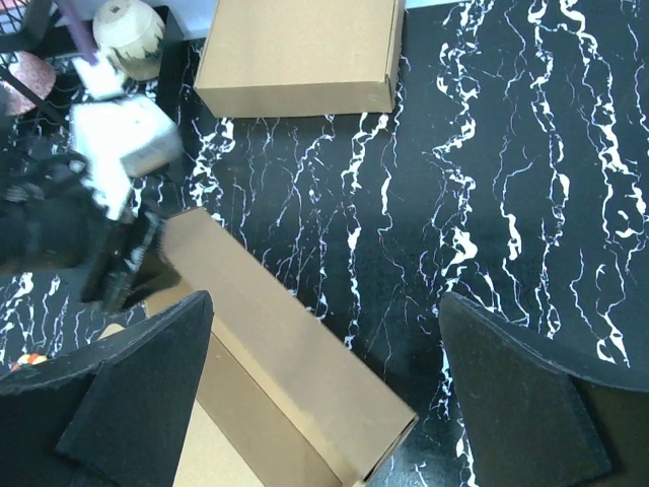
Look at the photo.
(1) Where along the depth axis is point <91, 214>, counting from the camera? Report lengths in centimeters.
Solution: around 26.4 cm
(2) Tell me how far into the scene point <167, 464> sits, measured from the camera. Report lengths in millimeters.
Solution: around 107 mm
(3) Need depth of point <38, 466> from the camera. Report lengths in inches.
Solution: around 2.5 in
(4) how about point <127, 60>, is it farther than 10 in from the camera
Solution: yes
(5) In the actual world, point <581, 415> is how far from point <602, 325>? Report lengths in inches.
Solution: around 15.6 in
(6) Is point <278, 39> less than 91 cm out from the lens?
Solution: yes
